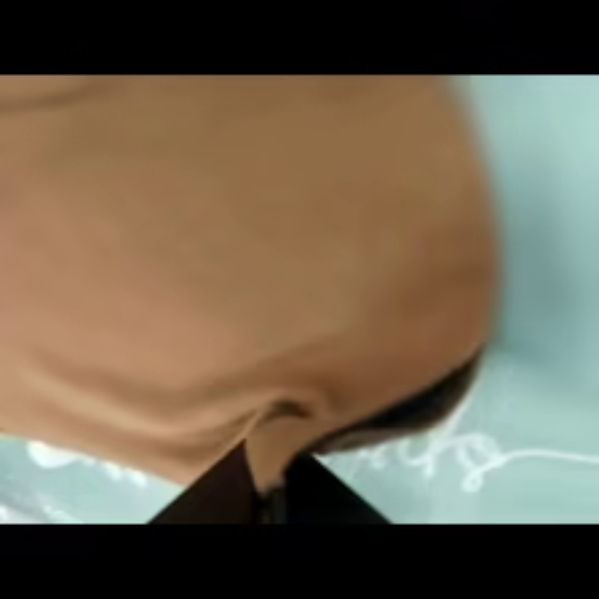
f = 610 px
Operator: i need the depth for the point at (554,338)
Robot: Approximately 14.0 centimetres.
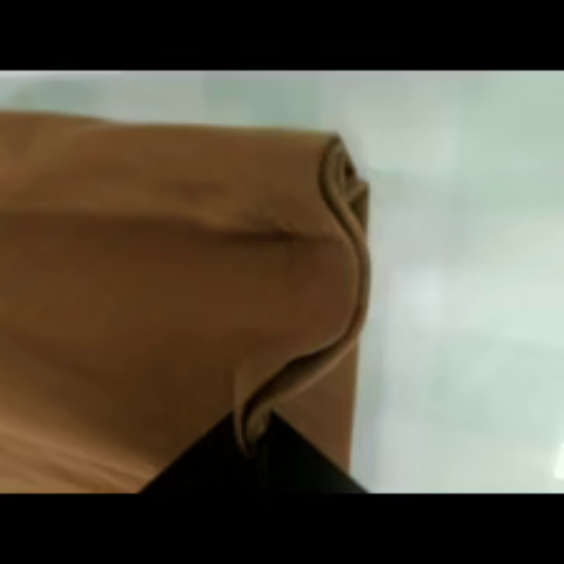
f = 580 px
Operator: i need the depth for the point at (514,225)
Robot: Approximately 16.8 centimetres.
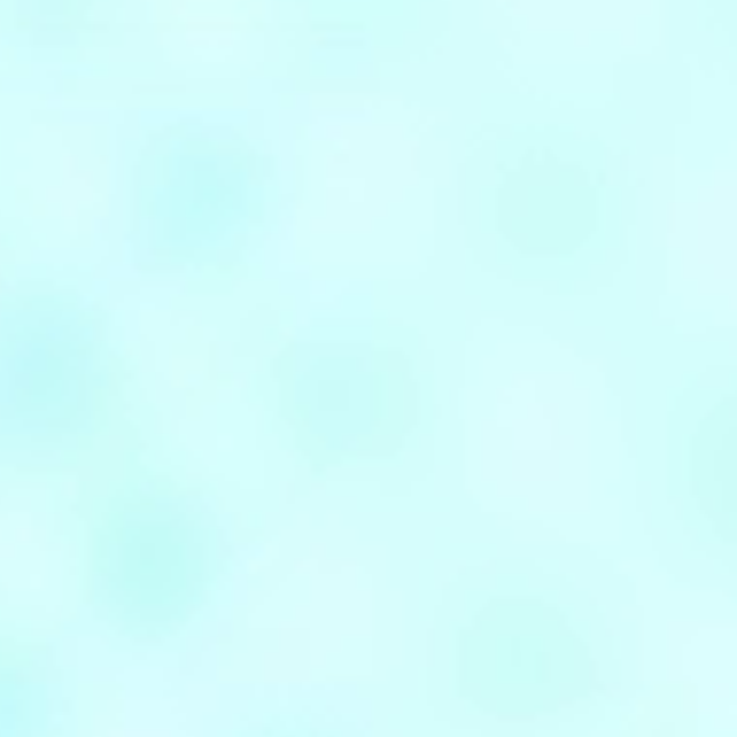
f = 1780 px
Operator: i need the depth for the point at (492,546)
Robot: Approximately 48.5 centimetres.
